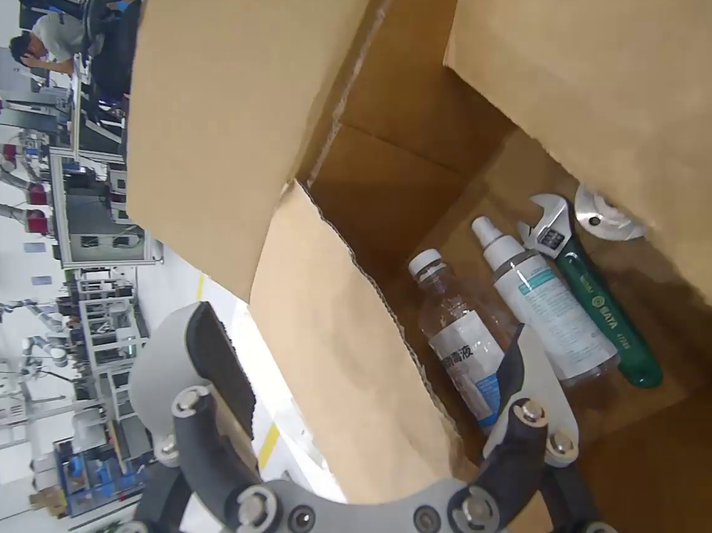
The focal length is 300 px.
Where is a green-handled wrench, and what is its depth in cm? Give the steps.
Location: (551, 237)
Endpoints: (531, 197), (636, 385)
Apparent size = sqrt((636 - 531)**2 + (385 - 197)**2) = 215 px
True size ~ 15.5 cm
Depth = focal length * true size / apparent size = 300 * 15.5 / 215 = 21.6 cm
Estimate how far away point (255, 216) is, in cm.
19.6
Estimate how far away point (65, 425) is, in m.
4.318
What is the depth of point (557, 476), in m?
0.076
